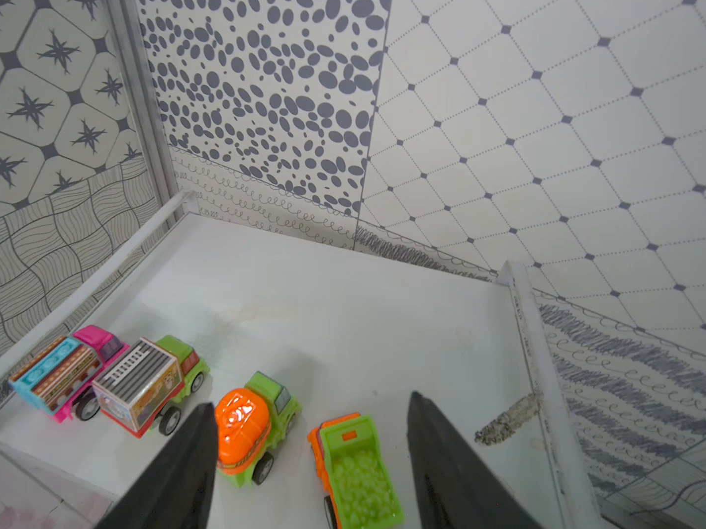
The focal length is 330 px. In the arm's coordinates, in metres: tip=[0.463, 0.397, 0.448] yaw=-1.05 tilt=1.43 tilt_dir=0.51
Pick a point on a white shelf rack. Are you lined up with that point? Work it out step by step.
White shelf rack: pixel (328, 309)
Spot straight below the gripper: below the picture
Offset right in the picture ≈ 0.016 m
Offset up in the picture ≈ 0.118 m
Picture right, in the arm's axes = (cos(yaw), sin(yaw)) = (cos(-1.05), sin(-1.05)) = (0.498, -0.867)
Picture up, in the arm's axes = (-sin(yaw), cos(yaw)) = (0.867, 0.498)
Move = offset right · picture right + offset up · picture up = 0.016 · (0.498, -0.867) + 0.118 · (0.867, 0.498) = (0.110, 0.045) m
Goal = tip + move = (0.463, 0.397) + (0.110, 0.045) = (0.573, 0.442) m
Length of the move = √(0.110² + 0.045²) = 0.119 m
Lined up (within 0.02 m)? 0.119 ≥ 0.02, so no
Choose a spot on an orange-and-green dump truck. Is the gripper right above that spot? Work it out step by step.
Orange-and-green dump truck: pixel (353, 467)
Spot straight below the gripper: below the picture
Offset right in the picture ≈ 0.022 m
Offset up in the picture ≈ 0.014 m
Picture right, in the arm's axes = (cos(yaw), sin(yaw)) = (cos(-1.05), sin(-1.05)) = (0.498, -0.867)
Picture up, in the arm's axes = (-sin(yaw), cos(yaw)) = (0.867, 0.498)
Move = offset right · picture right + offset up · picture up = 0.022 · (0.498, -0.867) + 0.014 · (0.867, 0.498) = (0.023, -0.012) m
Goal = tip + move = (0.463, 0.397) + (0.023, -0.012) = (0.486, 0.385) m
Length of the move = √(0.023² + (-0.012)²) = 0.026 m
Lined up (within 0.02 m)? 0.026 ≥ 0.02, so no
